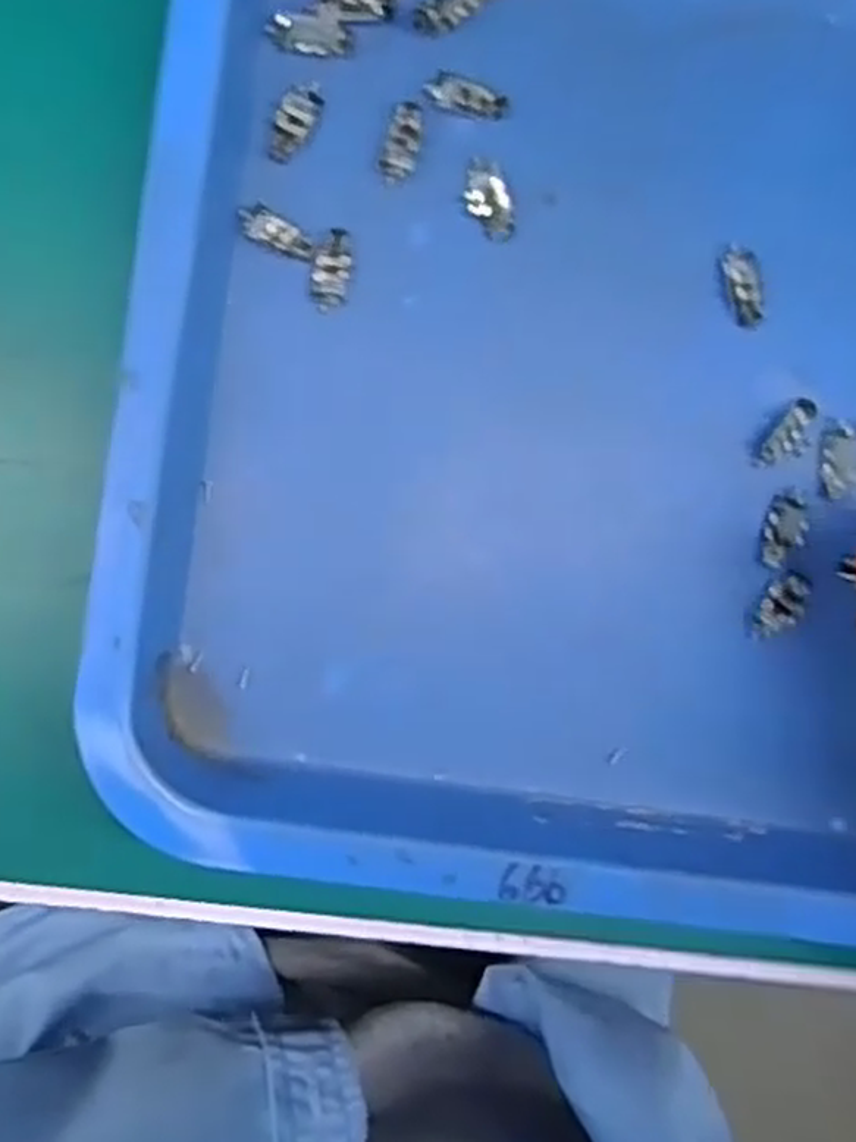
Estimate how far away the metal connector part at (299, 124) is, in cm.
35.4
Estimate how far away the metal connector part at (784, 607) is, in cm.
37.0
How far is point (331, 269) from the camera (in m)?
0.35
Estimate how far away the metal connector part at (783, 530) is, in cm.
36.7
